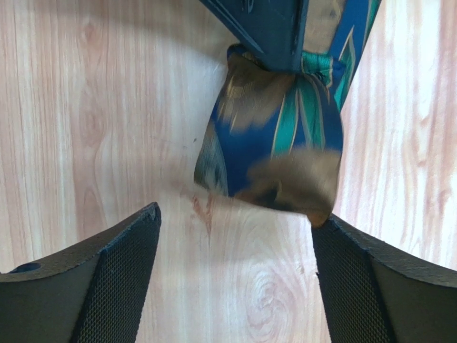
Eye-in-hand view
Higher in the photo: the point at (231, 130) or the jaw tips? the point at (231, 130)
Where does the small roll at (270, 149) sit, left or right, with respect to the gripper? right
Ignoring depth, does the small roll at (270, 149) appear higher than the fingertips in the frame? yes
